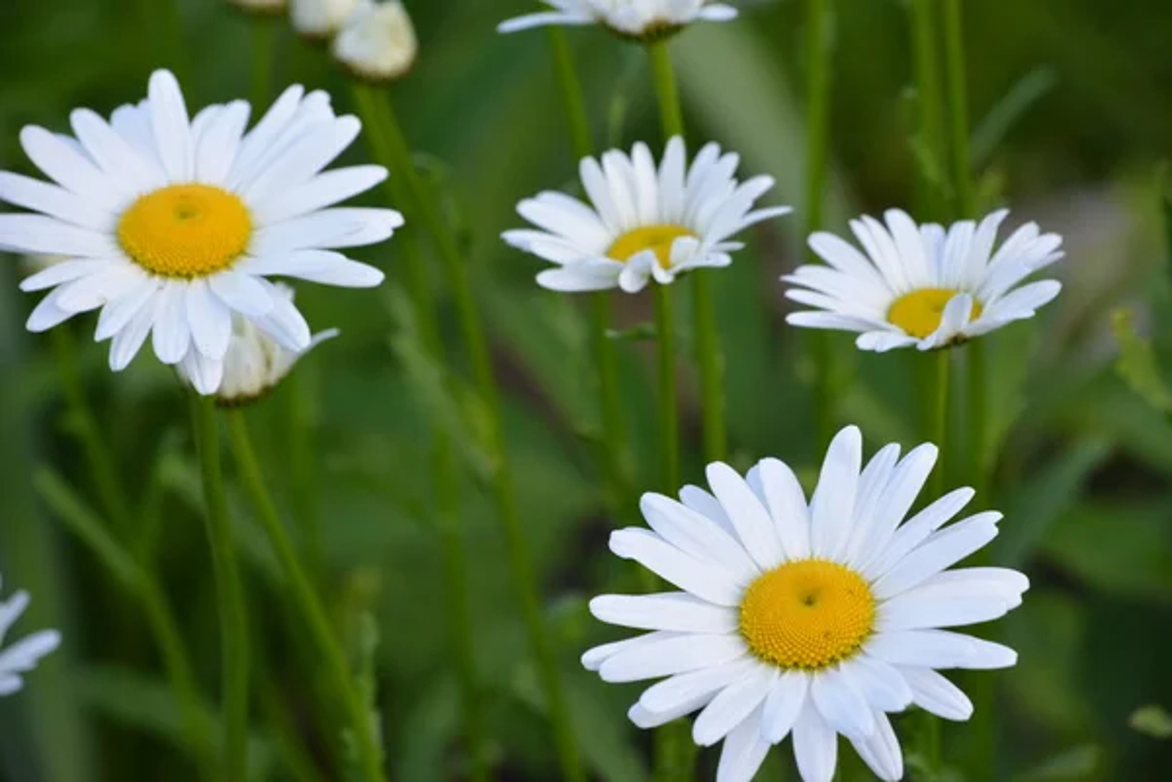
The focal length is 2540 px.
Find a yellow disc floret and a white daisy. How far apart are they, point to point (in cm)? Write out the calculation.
Yellow disc floret: at (807, 614), depth ≈ 33.6 cm
White daisy: at (924, 280), depth ≈ 38.2 cm
Offset in the image plane ≈ 5.1 cm
Depth offset = 38.2 - 33.6 = 4.6 cm
Straight-line distance = √(offset in the image plane² + depth offset²) = √(5.1² + 4.6²) = 6.9 cm
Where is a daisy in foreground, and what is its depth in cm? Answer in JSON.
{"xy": [641, 219], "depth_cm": 40.2}
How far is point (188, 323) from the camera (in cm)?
35.3
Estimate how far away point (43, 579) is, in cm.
56.9
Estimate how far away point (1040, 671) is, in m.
0.54
